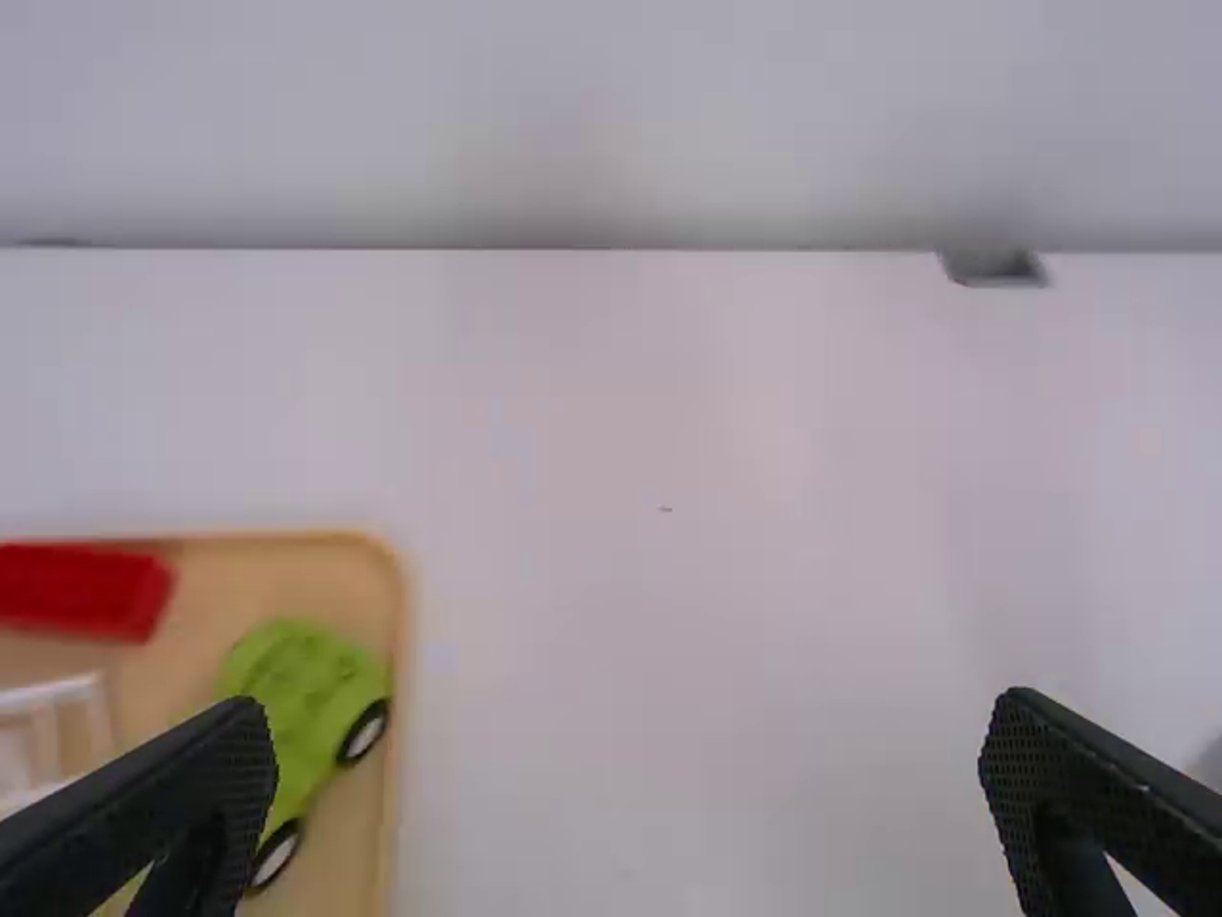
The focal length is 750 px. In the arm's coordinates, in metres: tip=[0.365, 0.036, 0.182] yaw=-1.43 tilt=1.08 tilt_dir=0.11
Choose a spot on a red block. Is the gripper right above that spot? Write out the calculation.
Red block: at (77, 591)
Where the gripper would land: (601, 907)
Error right in the picture ≈ -0.211 m
Error up in the picture ≈ 0.106 m
Picture right, in the arm's axes = (cos(yaw), sin(yaw)) = (cos(-1.43), sin(-1.43)) = (0.140, -0.990)
Picture up, in the arm's axes = (-sin(yaw), cos(yaw)) = (0.990, 0.140)
Move = error right × picture right + error up × picture up = -0.211 × (0.140, -0.990) + 0.106 × (0.990, 0.140) = (0.075, 0.224) m
New position = tip + move = (0.365, 0.036) + (0.075, 0.224) = (0.440, 0.260) m
Distance to move = √(0.075² + 0.224²) = 0.236 m
Lined up (within 0.02 m)? 0.236 ≥ 0.02, so no
